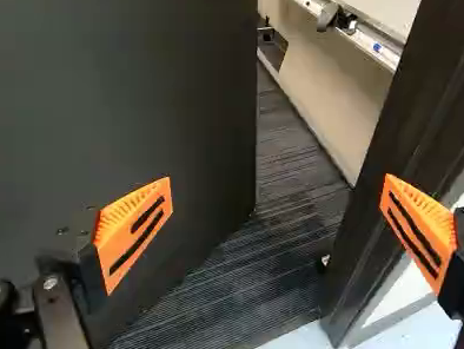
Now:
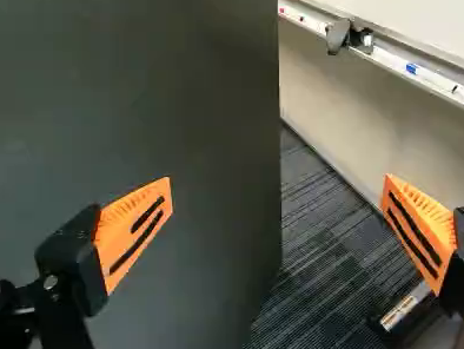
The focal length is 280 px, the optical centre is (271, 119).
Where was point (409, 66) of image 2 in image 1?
[375, 46]
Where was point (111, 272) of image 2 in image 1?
on the gripper
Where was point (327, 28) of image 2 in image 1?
[322, 11]
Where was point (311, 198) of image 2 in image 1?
[297, 166]
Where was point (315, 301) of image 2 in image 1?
[277, 239]
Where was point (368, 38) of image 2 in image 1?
[352, 22]
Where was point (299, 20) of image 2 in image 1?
[305, 4]
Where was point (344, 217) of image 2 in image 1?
[321, 185]
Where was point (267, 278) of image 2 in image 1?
[239, 209]
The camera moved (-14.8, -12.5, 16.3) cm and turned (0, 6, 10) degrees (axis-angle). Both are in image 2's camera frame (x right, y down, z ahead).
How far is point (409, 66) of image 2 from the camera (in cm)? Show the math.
In image 1: (375, 46)
Lens distortion: small
Corrected for the turn = (375, 46) rotated by (0, -6, -10) degrees = (329, 34)
Shift in x = 329 - 409 = -80 px
Pixels from centre = 329 - 271 = 58 px
Depth = (focal length * move right - pixels from centre * move ahead) / shift = (280 * (-14.8) - 58 * 16.3) / (-80) = (-4144 - 945.4) / (-80) = -5089.4 / (-80) = 63.6 cm
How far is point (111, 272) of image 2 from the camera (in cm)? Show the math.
In image 1: it moves with the camera, so can't triangulate
Depth by eye ≈ 12.4 cm
